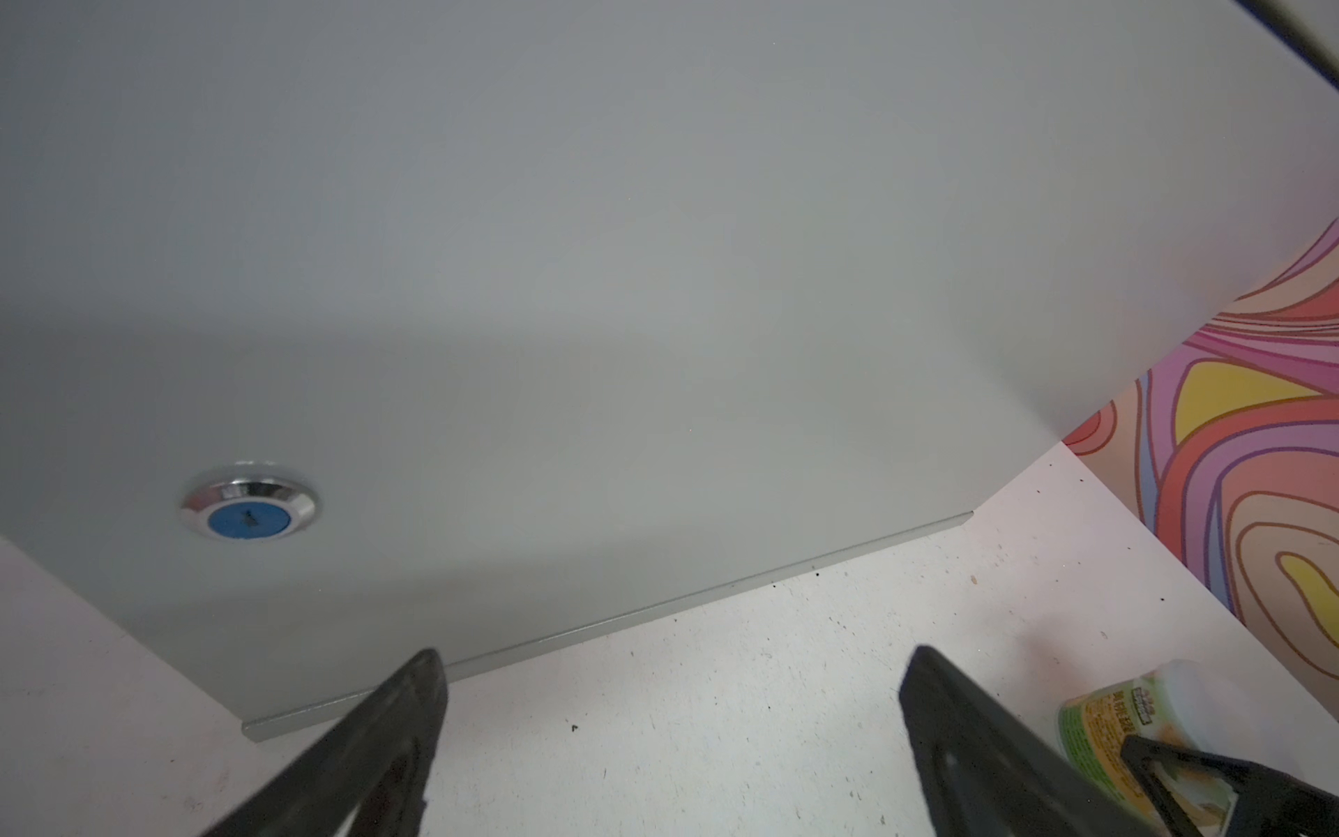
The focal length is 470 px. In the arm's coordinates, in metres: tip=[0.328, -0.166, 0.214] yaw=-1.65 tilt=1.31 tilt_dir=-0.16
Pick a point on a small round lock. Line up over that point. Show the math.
Small round lock: pixel (248, 507)
Spot straight below the gripper: below the picture
Offset right in the picture ~ -0.101 m
Offset up in the picture ~ 0.035 m
Picture right, in the arm's axes = (cos(yaw), sin(yaw)) = (cos(-1.65), sin(-1.65)) = (-0.079, -0.997)
Picture up, in the arm's axes = (-sin(yaw), cos(yaw)) = (0.997, -0.079)
Move = offset right * picture right + offset up * picture up = -0.101 * (-0.079, -0.997) + 0.035 * (0.997, -0.079) = (0.043, 0.098) m
Target = tip + move = (0.328, -0.166) + (0.043, 0.098) = (0.371, -0.068) m
Distance to move = sqrt(0.043**2 + 0.098**2) = 0.107 m
Lined up already (within 0.02 m)? 0.107 >= 0.02, so no
